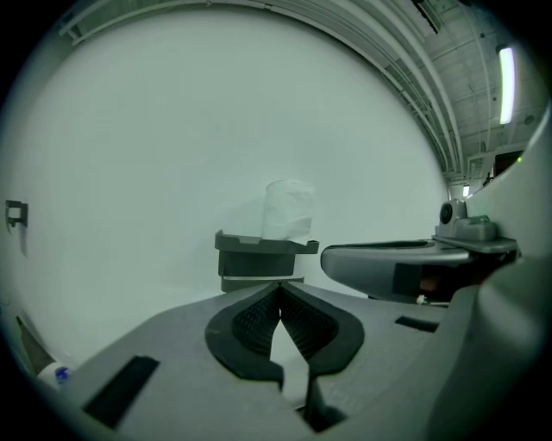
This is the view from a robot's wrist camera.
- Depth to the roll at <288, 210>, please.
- approx. 187 millimetres
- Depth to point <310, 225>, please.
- approx. 182 millimetres
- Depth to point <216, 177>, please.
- approx. 239 millimetres
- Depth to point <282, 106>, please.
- approx. 280 millimetres
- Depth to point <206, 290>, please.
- approx. 234 millimetres
